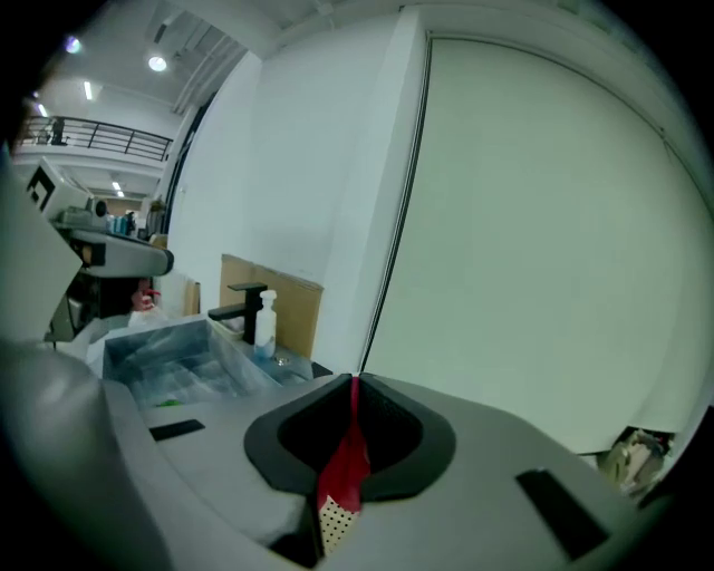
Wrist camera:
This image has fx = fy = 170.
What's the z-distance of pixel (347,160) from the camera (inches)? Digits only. 16.3
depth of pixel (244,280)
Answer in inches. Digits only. 22.6
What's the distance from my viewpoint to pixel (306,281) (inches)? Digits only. 17.7
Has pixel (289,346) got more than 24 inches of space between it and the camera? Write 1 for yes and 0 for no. 0
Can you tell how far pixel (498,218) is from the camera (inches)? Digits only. 16.6
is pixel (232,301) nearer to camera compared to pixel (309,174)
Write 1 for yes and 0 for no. 0
